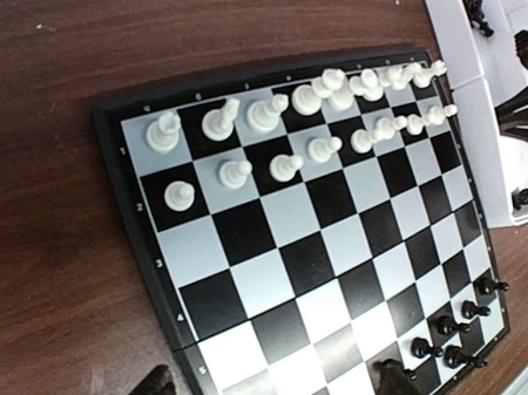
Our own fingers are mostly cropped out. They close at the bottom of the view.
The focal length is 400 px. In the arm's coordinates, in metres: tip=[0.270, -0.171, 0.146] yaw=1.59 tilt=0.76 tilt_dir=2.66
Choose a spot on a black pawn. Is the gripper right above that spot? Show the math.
Black pawn: pixel (422, 347)
Where the gripper would land: (184, 326)
Error right in the image: about 0.170 m
Error up in the image: about -0.026 m
Image right, in the arm's axes = (cos(yaw), sin(yaw)) = (cos(1.59), sin(1.59)) = (-0.019, 1.000)
Image up, in the arm's axes = (-sin(yaw), cos(yaw)) = (-1.000, -0.019)
Move = error right * image right + error up * image up = 0.170 * (-0.019, 1.000) + (-0.026) * (-1.000, -0.019) = (0.023, 0.170) m
New position = tip + move = (0.270, -0.171) + (0.023, 0.170) = (0.293, -0.001) m
Distance to move = sqrt(0.023^2 + 0.170^2) = 0.172 m
Lined up (within 0.02 m)? 0.172 >= 0.02, so no
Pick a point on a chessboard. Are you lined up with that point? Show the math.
Chessboard: pixel (334, 261)
Where the gripper would land: (184, 326)
Error right in the image: about 0.095 m
Error up in the image: about 0.038 m
Image right, in the arm's axes = (cos(yaw), sin(yaw)) = (cos(1.59), sin(1.59)) = (-0.019, 1.000)
Image up, in the arm's axes = (-sin(yaw), cos(yaw)) = (-1.000, -0.019)
Move = error right * image right + error up * image up = 0.095 * (-0.019, 1.000) + 0.038 * (-1.000, -0.019) = (-0.040, 0.094) m
New position = tip + move = (0.270, -0.171) + (-0.040, 0.094) = (0.230, -0.077) m
Distance to move = sqrt((-0.040)^2 + 0.094^2) = 0.102 m
Lined up (within 0.02 m)? 0.102 >= 0.02, so no
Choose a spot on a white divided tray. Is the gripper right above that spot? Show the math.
White divided tray: pixel (501, 154)
Where the gripper would land: (184, 326)
Error right in the image: about 0.256 m
Error up in the image: about 0.126 m
Image right, in the arm's axes = (cos(yaw), sin(yaw)) = (cos(1.59), sin(1.59)) = (-0.019, 1.000)
Image up, in the arm's axes = (-sin(yaw), cos(yaw)) = (-1.000, -0.019)
Move = error right * image right + error up * image up = 0.256 * (-0.019, 1.000) + 0.126 * (-1.000, -0.019) = (-0.131, 0.254) m
New position = tip + move = (0.270, -0.171) + (-0.131, 0.254) = (0.139, 0.083) m
Distance to move = sqrt((-0.131)^2 + 0.254^2) = 0.286 m
Lined up (within 0.02 m)? 0.286 >= 0.02, so no
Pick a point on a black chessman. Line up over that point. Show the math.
Black chessman: pixel (457, 358)
Where the gripper would land: (184, 326)
Error right in the image: about 0.208 m
Error up in the image: about -0.041 m
Image right, in the arm's axes = (cos(yaw), sin(yaw)) = (cos(1.59), sin(1.59)) = (-0.019, 1.000)
Image up, in the arm's axes = (-sin(yaw), cos(yaw)) = (-1.000, -0.019)
Move = error right * image right + error up * image up = 0.208 * (-0.019, 1.000) + (-0.041) * (-1.000, -0.019) = (0.037, 0.209) m
New position = tip + move = (0.270, -0.171) + (0.037, 0.209) = (0.307, 0.038) m
Distance to move = sqrt(0.037^2 + 0.209^2) = 0.212 m
Lined up before moving (within 0.02 m)? 0.212 >= 0.02, so no
